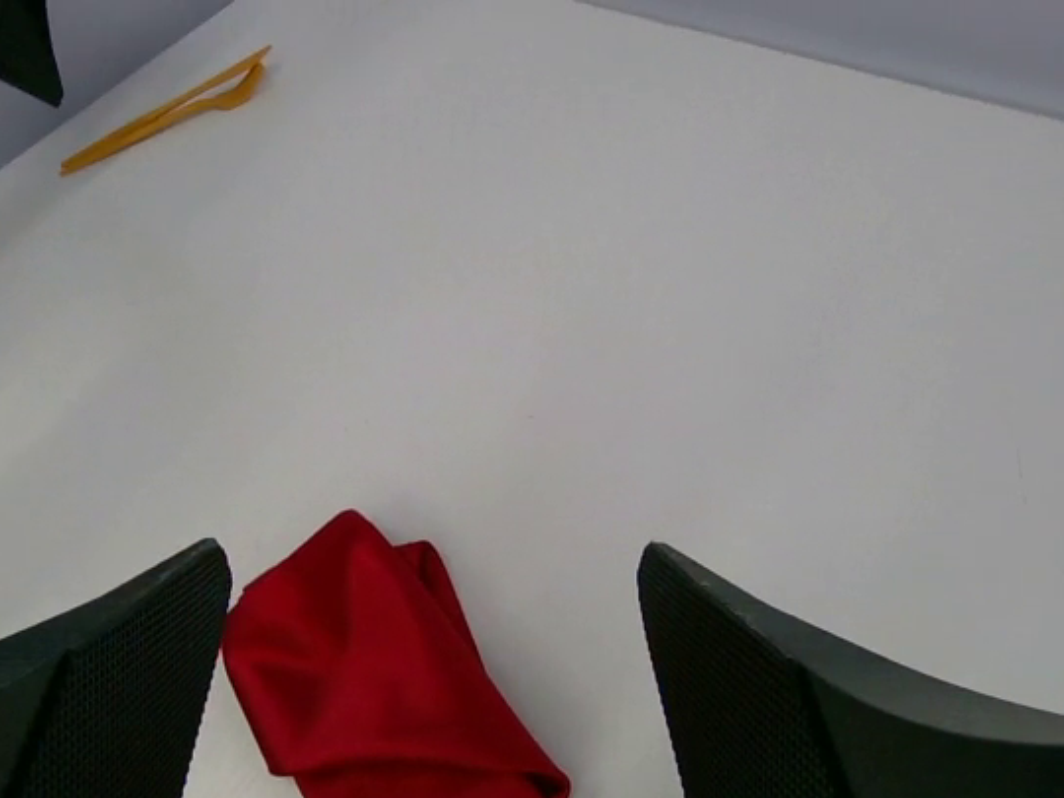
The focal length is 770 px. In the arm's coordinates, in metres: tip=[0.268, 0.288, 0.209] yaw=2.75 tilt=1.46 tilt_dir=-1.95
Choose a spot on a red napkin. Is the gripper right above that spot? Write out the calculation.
Red napkin: pixel (371, 700)
Going straight down, the gripper lands at: (508, 765)
Offset right in the picture ≈ -0.056 m
Offset up in the picture ≈ 0.028 m
Picture right, in the arm's axes = (cos(yaw), sin(yaw)) = (cos(2.75), sin(2.75)) = (-0.924, 0.382)
Picture up, in the arm's axes = (-sin(yaw), cos(yaw)) = (-0.382, -0.924)
Move = offset right * picture right + offset up * picture up = -0.056 * (-0.924, 0.382) + 0.028 * (-0.382, -0.924) = (0.041, -0.047) m
Goal = tip + move = (0.268, 0.288) + (0.041, -0.047) = (0.309, 0.241) m
Length of the move = sqrt(0.041^2 + (-0.047)^2) = 0.062 m
Lined up (within 0.02 m)? 0.062 >= 0.02, so no
